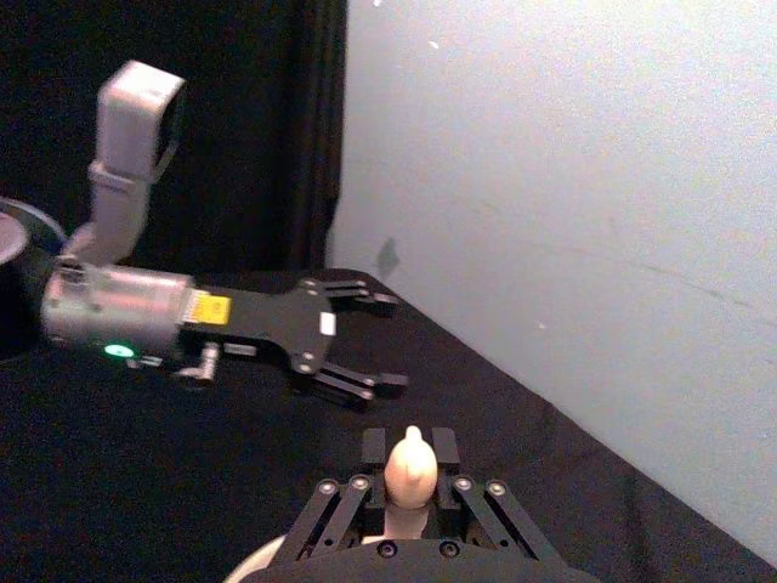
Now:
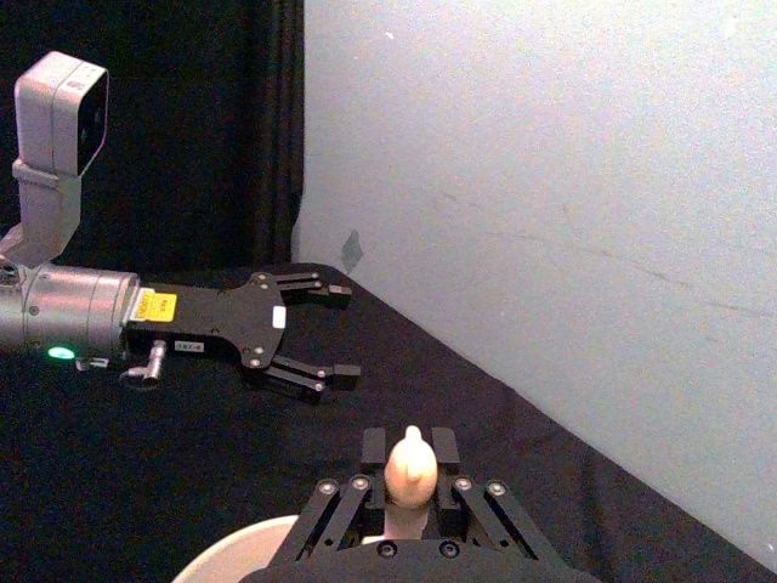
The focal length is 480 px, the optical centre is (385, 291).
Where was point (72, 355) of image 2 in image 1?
[129, 353]
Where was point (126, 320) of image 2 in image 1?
[182, 321]
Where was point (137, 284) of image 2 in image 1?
[193, 286]
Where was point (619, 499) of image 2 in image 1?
[665, 523]
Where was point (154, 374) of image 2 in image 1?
[207, 375]
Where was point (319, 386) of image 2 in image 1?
[367, 394]
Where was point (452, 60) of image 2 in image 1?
[498, 69]
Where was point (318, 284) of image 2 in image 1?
[365, 292]
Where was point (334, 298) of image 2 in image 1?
[380, 306]
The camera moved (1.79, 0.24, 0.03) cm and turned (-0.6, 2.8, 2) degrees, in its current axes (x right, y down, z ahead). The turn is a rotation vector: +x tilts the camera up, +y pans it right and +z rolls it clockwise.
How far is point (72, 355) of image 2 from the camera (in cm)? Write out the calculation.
In image 1: (129, 353)
Lens distortion: small
Corrected for the turn = (129, 353) rotated by (0.6, -2.8, -2) degrees = (101, 359)
Disparity in x = 101 − 72 = 29 px
Pixels from centre = 101 − 385 = -284 px
Depth = (focal length × move right − pixels from centre × move ahead) / disparity = (480 × 1.79 − (-284) × 0.03) / 29 = (859.2 − (-8.52)) / 29 = 867.72 / 29 = 29.9 cm
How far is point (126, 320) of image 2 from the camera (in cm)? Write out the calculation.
In image 1: (182, 321)
Lens distortion: small
Corrected for the turn = (182, 321) rotated by (0.6, -2.8, -2) degrees = (155, 324)
Disparity in x = 155 − 126 = 29 px
Pixels from centre = 155 − 385 = -230 px
Depth = (focal length × move right − pixels from centre × move ahead) / disparity = (480 × 1.79 − (-230) × 0.03) / 29 = (859.2 − (-6.9)) / 29 = 866.1 / 29 = 29.9 cm
